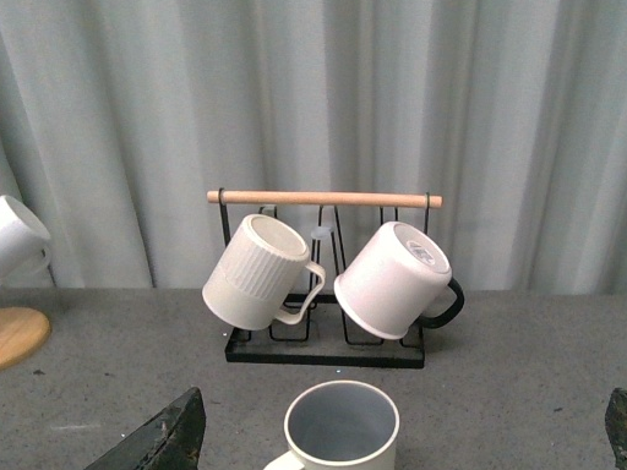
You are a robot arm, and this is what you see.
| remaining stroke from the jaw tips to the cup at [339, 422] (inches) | 8.7 |
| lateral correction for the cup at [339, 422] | left |
